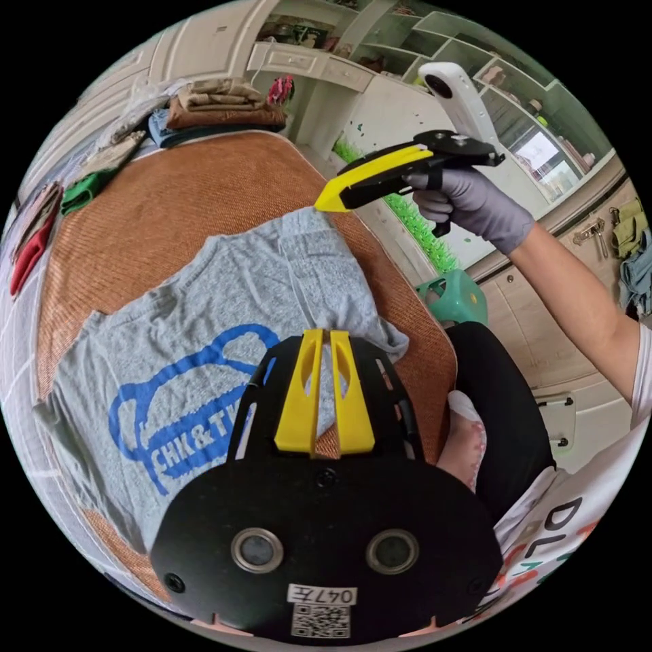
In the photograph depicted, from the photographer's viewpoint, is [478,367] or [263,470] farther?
[478,367]

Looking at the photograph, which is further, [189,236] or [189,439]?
[189,236]

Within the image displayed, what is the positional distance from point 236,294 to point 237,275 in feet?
0.155

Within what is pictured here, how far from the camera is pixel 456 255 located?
160.2 cm

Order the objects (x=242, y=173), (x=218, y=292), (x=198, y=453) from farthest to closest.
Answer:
(x=242, y=173)
(x=218, y=292)
(x=198, y=453)

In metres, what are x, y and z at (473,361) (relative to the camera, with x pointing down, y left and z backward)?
(0.086, -0.427, -0.460)

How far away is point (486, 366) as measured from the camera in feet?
1.452

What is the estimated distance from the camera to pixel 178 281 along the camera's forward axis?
1.074 feet

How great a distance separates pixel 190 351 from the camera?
0.305m

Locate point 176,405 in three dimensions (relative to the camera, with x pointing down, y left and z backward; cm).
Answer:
(13.2, 27.2, -26.6)

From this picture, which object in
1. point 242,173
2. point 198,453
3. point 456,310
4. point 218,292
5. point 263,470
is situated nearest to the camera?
point 263,470

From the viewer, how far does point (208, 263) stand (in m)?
0.360

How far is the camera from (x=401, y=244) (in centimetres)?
193.6

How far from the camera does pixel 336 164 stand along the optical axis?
2.026 m

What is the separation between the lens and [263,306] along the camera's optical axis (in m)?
0.379

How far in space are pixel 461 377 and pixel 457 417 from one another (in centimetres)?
14.4

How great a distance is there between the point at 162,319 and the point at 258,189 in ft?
1.617

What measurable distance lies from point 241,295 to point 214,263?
0.337ft

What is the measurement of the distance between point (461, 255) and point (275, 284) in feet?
6.486

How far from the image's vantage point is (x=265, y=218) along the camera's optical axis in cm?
45.9

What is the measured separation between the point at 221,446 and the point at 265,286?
0.324 metres

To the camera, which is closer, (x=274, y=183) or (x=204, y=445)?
(x=204, y=445)

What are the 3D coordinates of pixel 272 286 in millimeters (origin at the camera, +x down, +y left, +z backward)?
(-99, 120, -397)
